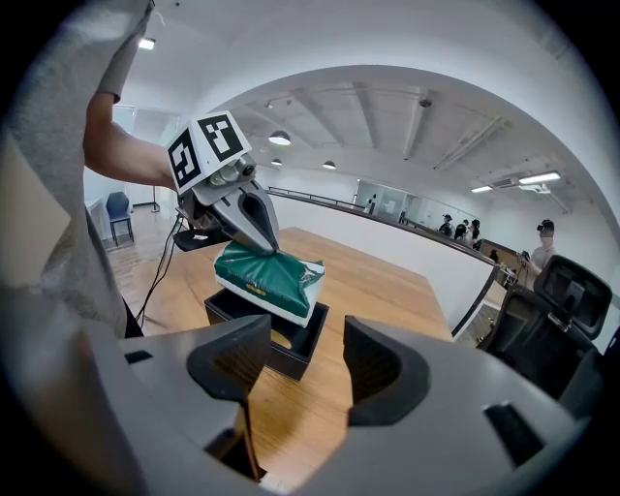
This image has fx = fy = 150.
1. What's the distance from my viewpoint to the tissue pack seen at (266,281)?
18.5 centimeters.
2. how far behind the black box seen at (290,351), depth-wise, is the white partition seen at (426,257)?
59.9 centimeters.
3. What's the depth of pixel (349,332) in this frame?
9.5 centimeters.
4. Where along the depth axis is pixel (337,212), counting from the camera?
102.1 centimeters.
5. please estimate depth for pixel (334,245)
97.7 centimeters.
6. Checking: how far is pixel (355,155) from my camera right now?
537.0 centimeters.
7. Along the viewing direction, how far away is pixel (407,210)?
520.3 centimeters.
8. Give the depth of pixel (184,319) relative to the camera.
25.4 centimeters.
